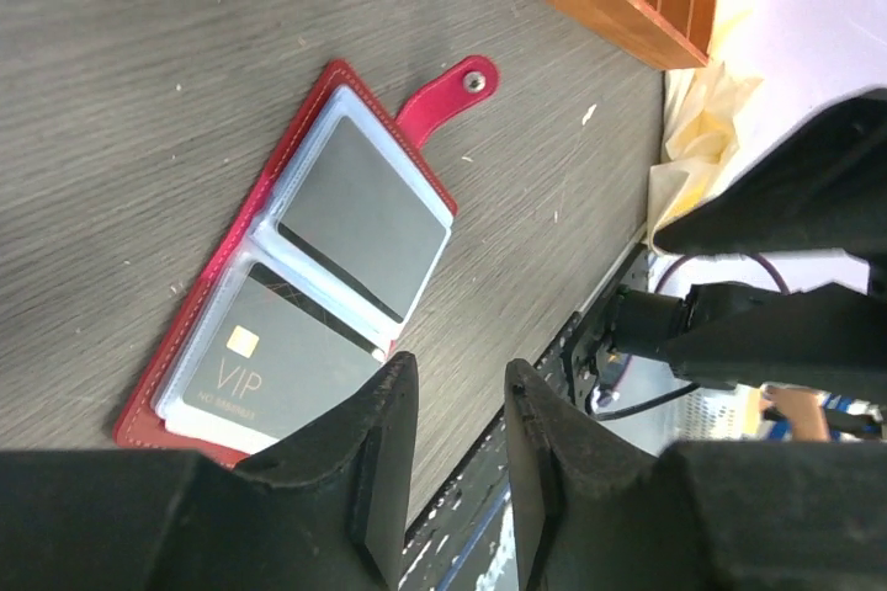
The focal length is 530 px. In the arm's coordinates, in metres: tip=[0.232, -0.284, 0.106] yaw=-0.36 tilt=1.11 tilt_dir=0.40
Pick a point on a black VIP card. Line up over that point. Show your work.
Black VIP card: pixel (287, 362)
Where the gripper would land: (273, 320)
Gap right in the image ≈ 0.006 m
Gap up in the image ≈ -0.018 m
Image right, in the arm's axes = (cos(yaw), sin(yaw)) = (cos(-0.36), sin(-0.36)) = (0.936, -0.352)
Image up, in the arm's axes = (-sin(yaw), cos(yaw)) = (0.352, 0.936)
Move = gap right × image right + gap up × image up = 0.006 × (0.936, -0.352) + (-0.018) × (0.352, 0.936) = (-0.001, -0.019) m
Target = tip + move = (0.232, -0.284) + (-0.001, -0.019) = (0.231, -0.303) m
Length of the move = √((-0.001)² + (-0.019)²) = 0.019 m
Lined up before moving (within 0.02 m)? 0.019 < 0.02, so yes
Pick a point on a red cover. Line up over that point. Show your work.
Red cover: pixel (442, 97)
Where the gripper would land: (273, 320)
Gap right in the image ≈ 0.093 m
Gap up in the image ≈ 0.087 m
Image right, in the arm's axes = (cos(yaw), sin(yaw)) = (cos(-0.36), sin(-0.36)) = (0.936, -0.352)
Image up, in the arm's axes = (-sin(yaw), cos(yaw)) = (0.352, 0.936)
Move = gap right × image right + gap up × image up = 0.093 × (0.936, -0.352) + 0.087 × (0.352, 0.936) = (0.118, 0.049) m
Target = tip + move = (0.232, -0.284) + (0.118, 0.049) = (0.350, -0.235) m
Length of the move = √(0.118² + 0.049²) = 0.128 m
Lined up before moving (within 0.02 m)? 0.128 ≥ 0.02, so no
